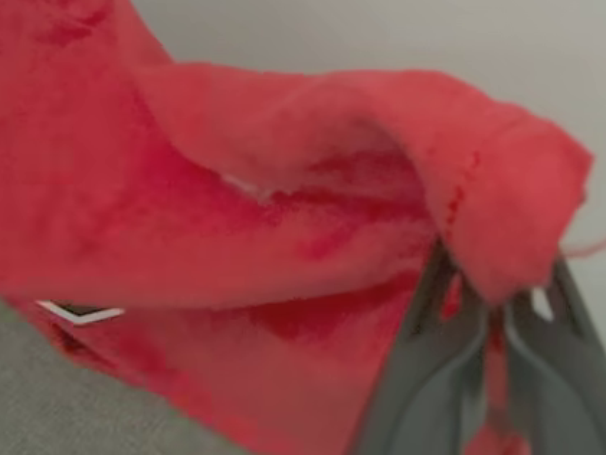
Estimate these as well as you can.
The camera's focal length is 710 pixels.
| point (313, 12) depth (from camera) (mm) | 354 |
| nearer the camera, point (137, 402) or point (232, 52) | point (137, 402) |
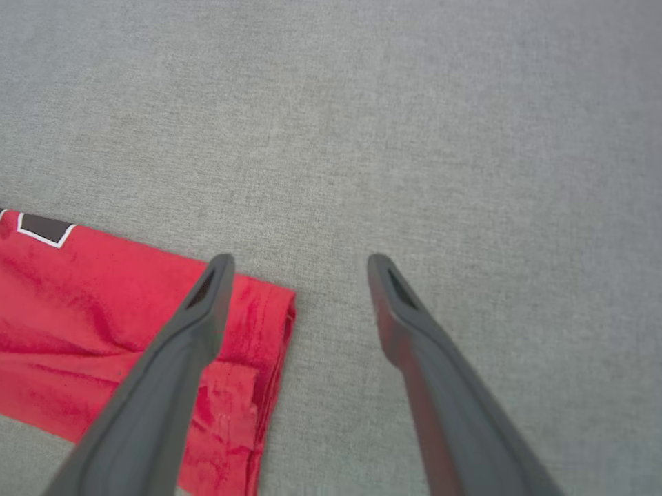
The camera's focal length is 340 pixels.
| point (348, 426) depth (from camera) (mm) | 179 |
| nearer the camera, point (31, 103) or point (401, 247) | point (401, 247) |
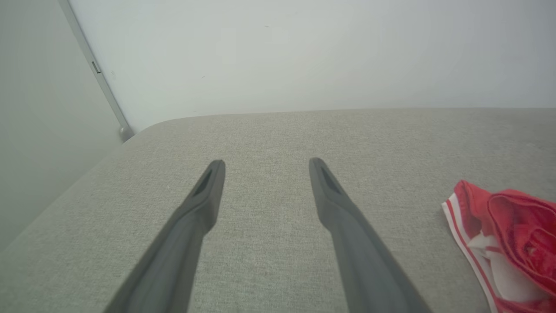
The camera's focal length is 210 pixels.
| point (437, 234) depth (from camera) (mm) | 196 |
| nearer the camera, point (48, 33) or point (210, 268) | point (210, 268) |
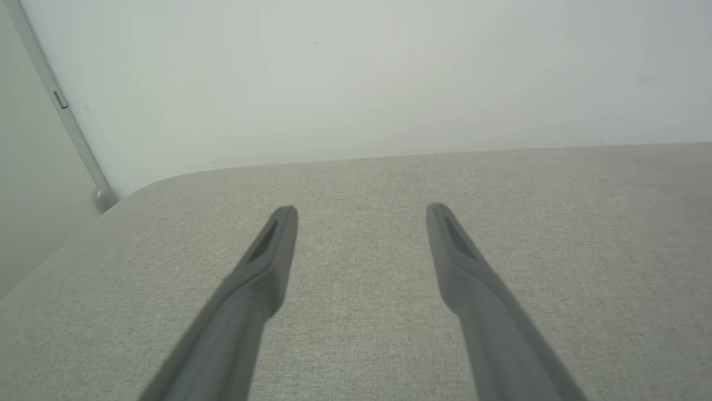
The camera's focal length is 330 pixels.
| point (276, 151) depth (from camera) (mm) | 738 |
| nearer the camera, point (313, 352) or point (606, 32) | point (313, 352) |
